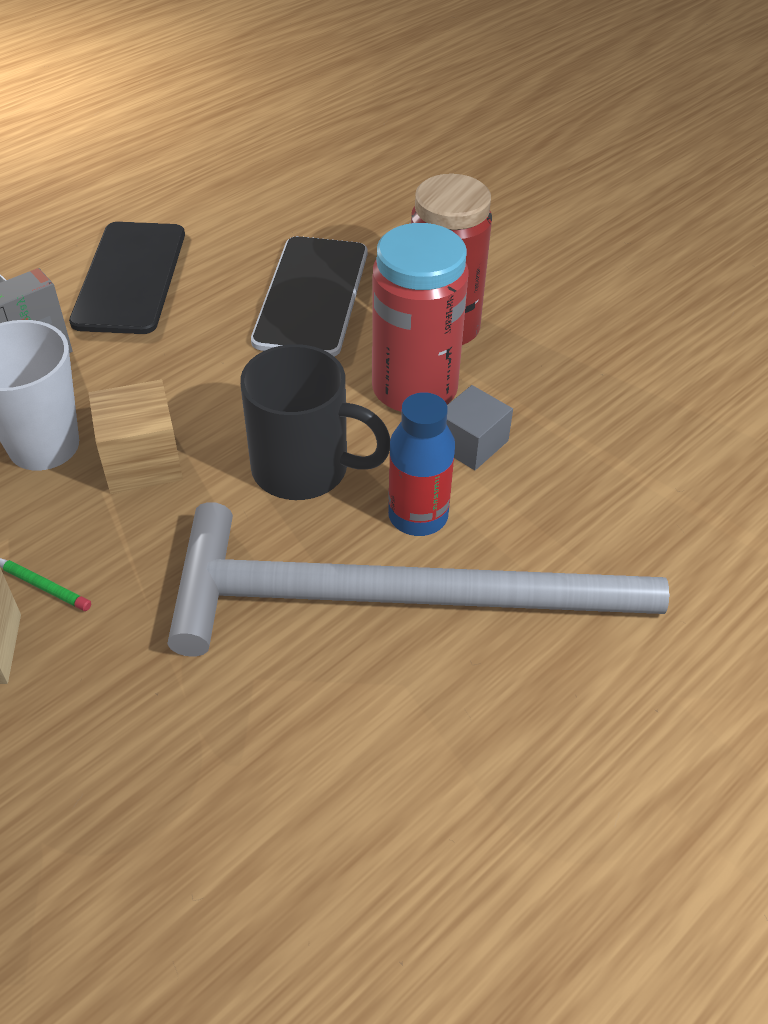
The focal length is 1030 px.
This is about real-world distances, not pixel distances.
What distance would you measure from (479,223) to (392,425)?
0.168m

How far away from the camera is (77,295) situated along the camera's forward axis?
91.0 centimetres

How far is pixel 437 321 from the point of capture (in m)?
0.742

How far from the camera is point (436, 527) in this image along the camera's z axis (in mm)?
734

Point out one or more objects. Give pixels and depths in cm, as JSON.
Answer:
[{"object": "phone", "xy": [311, 294], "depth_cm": 90.2}, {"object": "pen", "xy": [45, 585], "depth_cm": 69.3}]

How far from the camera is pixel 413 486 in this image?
2.285 feet

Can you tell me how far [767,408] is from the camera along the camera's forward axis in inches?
32.58

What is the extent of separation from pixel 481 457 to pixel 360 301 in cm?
22.1

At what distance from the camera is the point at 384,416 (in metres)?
0.815

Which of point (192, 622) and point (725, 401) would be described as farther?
point (725, 401)

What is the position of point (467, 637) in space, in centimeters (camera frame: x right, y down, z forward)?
(5.5, 8.3, 68.0)

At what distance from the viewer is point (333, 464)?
745 mm

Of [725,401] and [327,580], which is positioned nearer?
[327,580]

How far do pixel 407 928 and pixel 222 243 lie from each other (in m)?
0.649

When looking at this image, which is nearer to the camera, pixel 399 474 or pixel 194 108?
pixel 399 474

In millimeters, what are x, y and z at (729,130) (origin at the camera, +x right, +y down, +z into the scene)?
(374, -413, 1112)

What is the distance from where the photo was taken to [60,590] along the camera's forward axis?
690 mm

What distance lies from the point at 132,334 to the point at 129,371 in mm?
47
